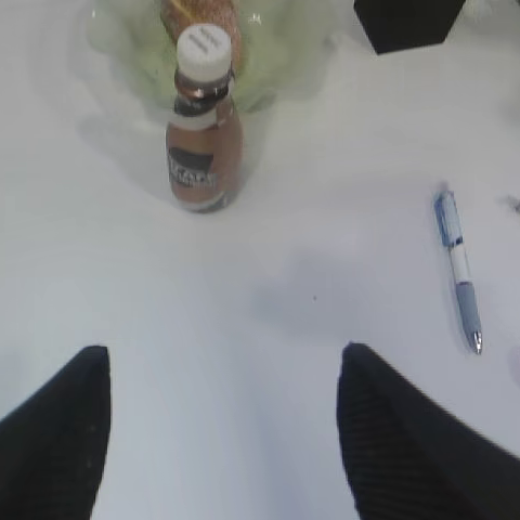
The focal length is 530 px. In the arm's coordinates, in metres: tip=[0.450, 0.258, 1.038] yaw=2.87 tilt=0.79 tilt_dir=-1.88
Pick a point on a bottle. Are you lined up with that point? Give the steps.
Bottle: pixel (205, 129)
Spot straight below the gripper: (203, 451)
Error right in the image ≈ -0.003 m
Error up in the image ≈ 0.192 m
Image right, in the arm's axes = (cos(yaw), sin(yaw)) = (cos(2.87), sin(2.87)) = (-0.963, 0.268)
Image up, in the arm's axes = (-sin(yaw), cos(yaw)) = (-0.268, -0.963)
Move = error right × image right + error up × image up = -0.003 × (-0.963, 0.268) + 0.192 × (-0.268, -0.963) = (-0.049, -0.186) m
New position = tip + move = (0.450, 0.258) + (-0.049, -0.186) = (0.401, 0.072) m
Distance to move = √((-0.049)² + (-0.186)²) = 0.192 m
Lined up (within 0.02 m)? 0.192 ≥ 0.02, so no
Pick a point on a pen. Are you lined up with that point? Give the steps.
Pen: pixel (445, 206)
Spot straight below the gripper: (203, 451)
Error right in the image ≈ 0.198 m
Error up in the image ≈ 0.190 m
Image right, in the arm's axes = (cos(yaw), sin(yaw)) = (cos(2.87), sin(2.87)) = (-0.963, 0.268)
Image up, in the arm's axes = (-sin(yaw), cos(yaw)) = (-0.268, -0.963)
Move = error right × image right + error up × image up = 0.198 × (-0.963, 0.268) + 0.190 × (-0.268, -0.963) = (-0.242, -0.130) m
New position = tip + move = (0.450, 0.258) + (-0.242, -0.130) = (0.208, 0.128) m
Distance to move = √((-0.242)² + (-0.130)²) = 0.275 m
Lined up (within 0.02 m)? 0.275 ≥ 0.02, so no
